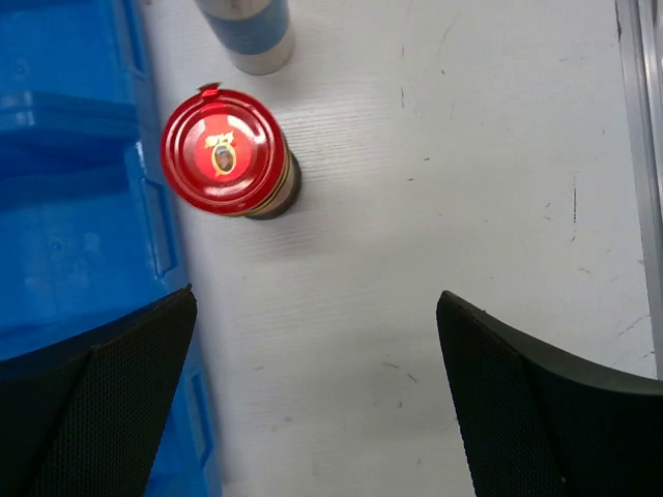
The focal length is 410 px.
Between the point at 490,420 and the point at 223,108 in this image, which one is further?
the point at 223,108

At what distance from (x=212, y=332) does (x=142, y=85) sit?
208 mm

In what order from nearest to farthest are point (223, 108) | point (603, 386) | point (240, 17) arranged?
point (603, 386) < point (223, 108) < point (240, 17)

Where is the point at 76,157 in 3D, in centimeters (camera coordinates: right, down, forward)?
(-19.6, -7.4, 30.8)

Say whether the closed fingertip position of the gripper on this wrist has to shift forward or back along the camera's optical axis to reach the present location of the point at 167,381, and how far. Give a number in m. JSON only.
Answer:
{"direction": "back", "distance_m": 0.023}

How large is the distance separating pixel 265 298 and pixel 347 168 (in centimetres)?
13.2

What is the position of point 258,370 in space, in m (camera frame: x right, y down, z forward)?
(-0.064, 0.102, 0.356)

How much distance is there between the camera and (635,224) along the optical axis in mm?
347

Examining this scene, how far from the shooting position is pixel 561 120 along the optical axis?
1.122ft

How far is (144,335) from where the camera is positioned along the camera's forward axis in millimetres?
111

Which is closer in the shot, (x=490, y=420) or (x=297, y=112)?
(x=490, y=420)

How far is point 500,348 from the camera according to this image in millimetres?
94

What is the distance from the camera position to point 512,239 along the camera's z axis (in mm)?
349

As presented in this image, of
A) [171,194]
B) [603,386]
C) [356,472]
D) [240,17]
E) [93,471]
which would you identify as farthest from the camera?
[356,472]

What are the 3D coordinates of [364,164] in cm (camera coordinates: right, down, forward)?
(2.8, -7.7, 34.5)

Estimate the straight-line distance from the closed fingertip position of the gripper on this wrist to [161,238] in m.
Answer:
0.200

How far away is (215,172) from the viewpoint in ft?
0.694

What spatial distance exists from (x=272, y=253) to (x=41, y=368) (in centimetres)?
27.3

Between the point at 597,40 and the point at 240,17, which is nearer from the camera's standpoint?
the point at 240,17

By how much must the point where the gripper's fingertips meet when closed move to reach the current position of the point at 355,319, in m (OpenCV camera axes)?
(0.027, 0.040, 0.204)

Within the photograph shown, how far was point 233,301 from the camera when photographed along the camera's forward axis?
1.158ft

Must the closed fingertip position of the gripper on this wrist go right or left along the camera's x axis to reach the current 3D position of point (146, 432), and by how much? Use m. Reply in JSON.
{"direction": "left", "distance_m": 0.046}

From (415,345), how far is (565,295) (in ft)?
0.450

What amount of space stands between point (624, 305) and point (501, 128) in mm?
189

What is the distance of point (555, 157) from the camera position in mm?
344

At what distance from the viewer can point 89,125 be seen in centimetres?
26.2

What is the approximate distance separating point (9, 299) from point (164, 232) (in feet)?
0.553
